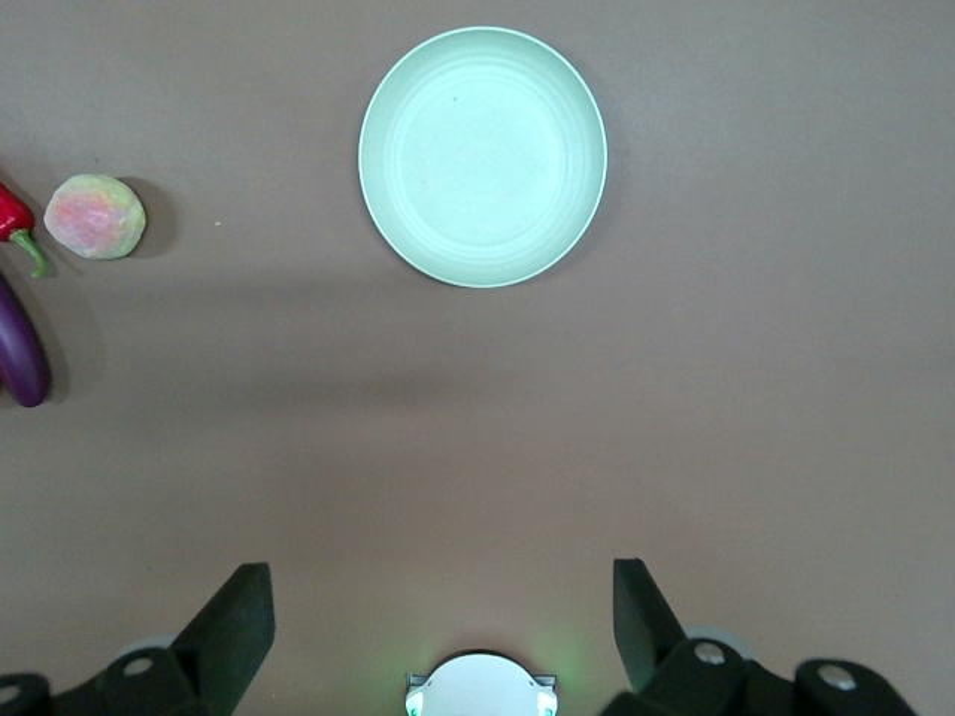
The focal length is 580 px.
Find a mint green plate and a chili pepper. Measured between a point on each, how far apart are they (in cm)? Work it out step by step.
Mint green plate: pixel (482, 148), depth ≈ 52.8 cm
Chili pepper: pixel (18, 223), depth ≈ 54.4 cm
Gap across the image ≈ 44.6 cm
Depth gap = 54.4 - 52.8 = 1.6 cm
Total distance = √(gap across the image² + depth gap²) = √(44.6² + 1.6²) = 44.6 cm
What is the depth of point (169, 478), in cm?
62.7
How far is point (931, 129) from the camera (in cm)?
51.1
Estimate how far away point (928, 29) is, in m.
0.491
